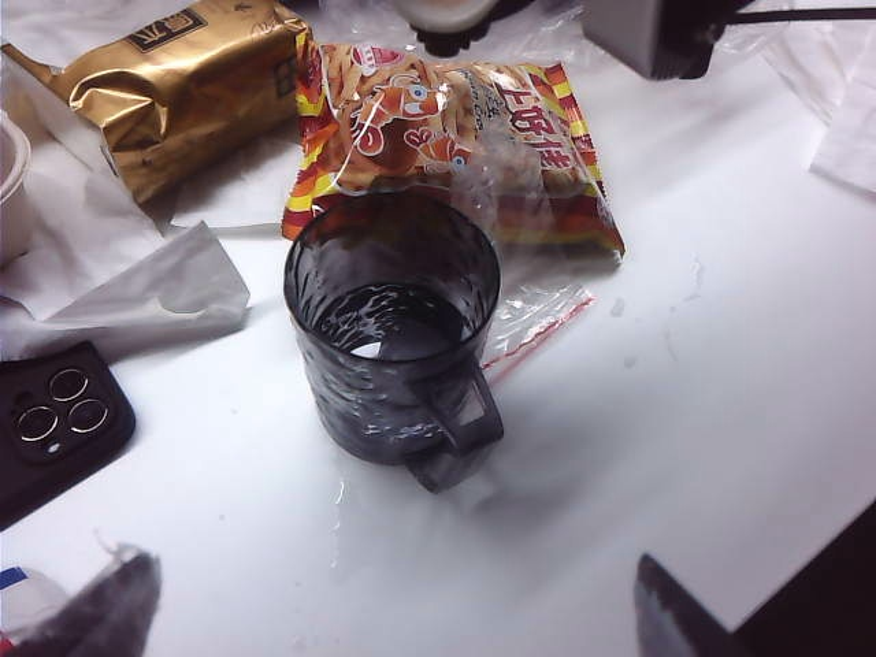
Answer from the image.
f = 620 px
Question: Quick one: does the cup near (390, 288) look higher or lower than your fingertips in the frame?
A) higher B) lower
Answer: A

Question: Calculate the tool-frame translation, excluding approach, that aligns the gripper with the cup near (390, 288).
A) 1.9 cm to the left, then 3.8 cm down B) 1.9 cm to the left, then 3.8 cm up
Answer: A

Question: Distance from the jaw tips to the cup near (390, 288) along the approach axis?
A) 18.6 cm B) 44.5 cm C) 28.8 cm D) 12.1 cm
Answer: A

